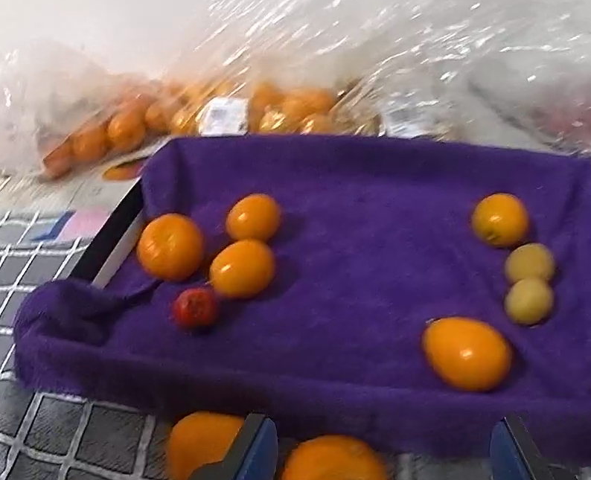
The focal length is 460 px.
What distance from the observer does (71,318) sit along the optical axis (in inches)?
9.34

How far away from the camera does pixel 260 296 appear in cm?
26.2

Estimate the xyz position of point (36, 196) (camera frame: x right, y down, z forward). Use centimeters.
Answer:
(-26.3, -5.2, 41.1)

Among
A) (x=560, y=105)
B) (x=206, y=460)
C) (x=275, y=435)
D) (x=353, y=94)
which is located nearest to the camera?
(x=275, y=435)

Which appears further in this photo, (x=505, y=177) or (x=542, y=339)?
(x=505, y=177)

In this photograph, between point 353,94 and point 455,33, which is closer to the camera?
point 455,33

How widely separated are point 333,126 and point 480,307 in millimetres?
194

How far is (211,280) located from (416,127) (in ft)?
0.645

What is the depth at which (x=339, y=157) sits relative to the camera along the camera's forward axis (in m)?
0.330

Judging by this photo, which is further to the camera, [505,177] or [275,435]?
[505,177]

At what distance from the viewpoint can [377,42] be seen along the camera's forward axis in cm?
35.7

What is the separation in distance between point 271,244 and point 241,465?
210 mm

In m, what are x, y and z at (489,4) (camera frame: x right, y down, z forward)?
(0.126, -0.173, 0.275)

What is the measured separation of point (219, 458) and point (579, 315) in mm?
199

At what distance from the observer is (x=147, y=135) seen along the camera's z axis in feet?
1.489

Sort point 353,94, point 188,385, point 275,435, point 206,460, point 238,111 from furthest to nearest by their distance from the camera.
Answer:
point 238,111 > point 353,94 > point 188,385 > point 206,460 > point 275,435

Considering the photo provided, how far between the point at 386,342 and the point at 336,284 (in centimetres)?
5.0

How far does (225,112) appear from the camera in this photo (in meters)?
0.402

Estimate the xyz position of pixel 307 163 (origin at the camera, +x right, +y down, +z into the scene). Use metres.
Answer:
(0.008, -0.056, 0.336)

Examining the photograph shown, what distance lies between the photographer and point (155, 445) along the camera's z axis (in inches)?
7.98

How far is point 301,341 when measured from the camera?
233 millimetres

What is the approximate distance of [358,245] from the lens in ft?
0.931
